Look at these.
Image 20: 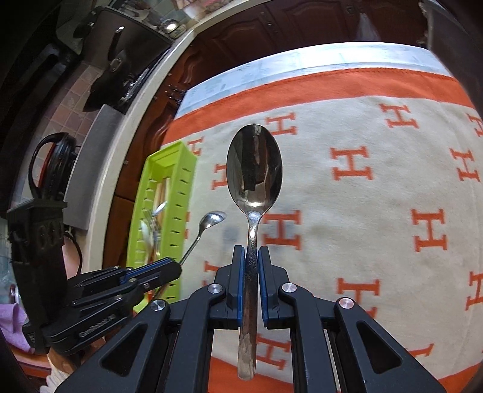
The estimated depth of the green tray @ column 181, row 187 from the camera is 0.280 m.
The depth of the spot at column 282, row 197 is 0.218 m.
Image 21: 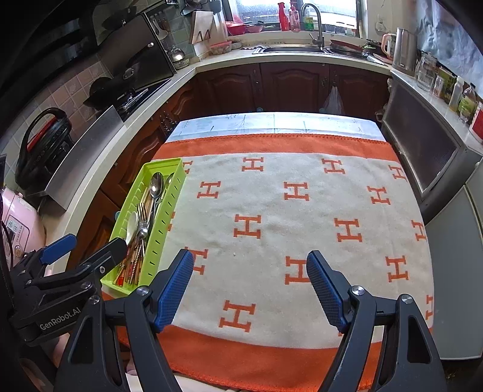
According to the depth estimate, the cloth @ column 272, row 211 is 0.327 m from the camera.
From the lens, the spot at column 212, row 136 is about 0.479 m away.
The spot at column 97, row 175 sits 0.363 m from the camera.
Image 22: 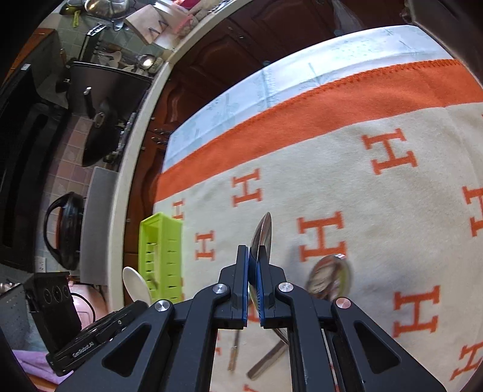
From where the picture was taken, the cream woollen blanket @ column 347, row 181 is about 0.155 m away.
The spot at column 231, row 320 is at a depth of 0.064 m.
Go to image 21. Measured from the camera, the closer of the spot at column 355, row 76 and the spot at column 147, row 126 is the spot at column 147, row 126.
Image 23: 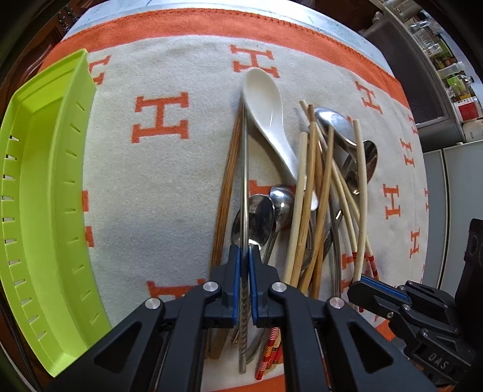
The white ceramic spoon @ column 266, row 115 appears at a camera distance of 0.137 m.
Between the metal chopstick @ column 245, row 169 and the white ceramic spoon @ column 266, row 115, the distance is 0.049 m.
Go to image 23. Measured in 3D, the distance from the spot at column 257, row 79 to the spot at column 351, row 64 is 0.199 m.
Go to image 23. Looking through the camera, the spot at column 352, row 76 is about 0.180 m away.
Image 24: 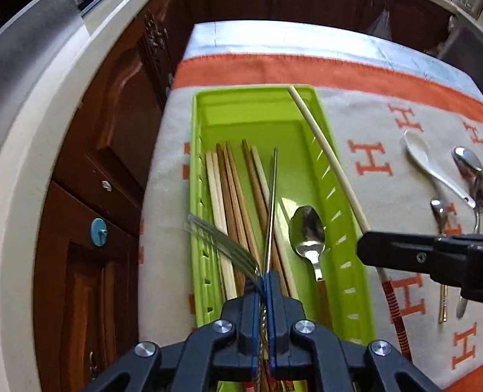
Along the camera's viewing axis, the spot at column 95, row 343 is 0.225 m out.
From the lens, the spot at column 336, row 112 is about 0.267 m away.
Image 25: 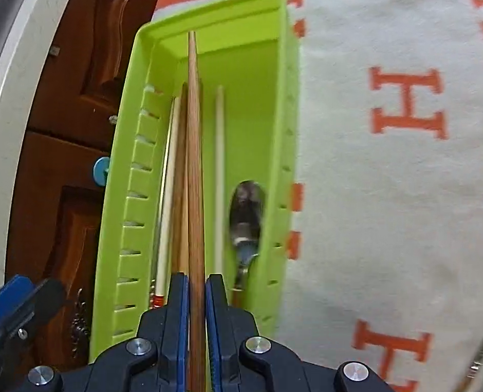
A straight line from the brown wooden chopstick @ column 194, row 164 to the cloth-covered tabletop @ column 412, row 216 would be 0.119 m long.
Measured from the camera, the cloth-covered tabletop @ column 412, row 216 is 0.155 m away.
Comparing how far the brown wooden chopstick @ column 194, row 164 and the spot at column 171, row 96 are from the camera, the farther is the spot at column 171, row 96.
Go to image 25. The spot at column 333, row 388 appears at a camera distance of 0.069 m.
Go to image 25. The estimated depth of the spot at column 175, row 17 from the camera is 0.195 m.
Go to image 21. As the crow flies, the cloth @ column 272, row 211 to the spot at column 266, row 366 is 0.258 m.
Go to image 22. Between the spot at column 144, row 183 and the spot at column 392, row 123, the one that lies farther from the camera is the spot at column 144, row 183.
